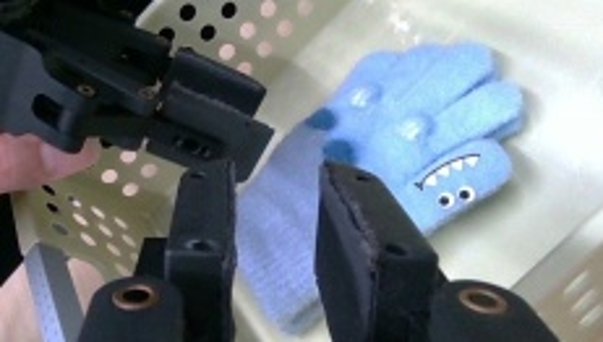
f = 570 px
glove (x, y):
(411, 131)
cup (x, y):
Not found.
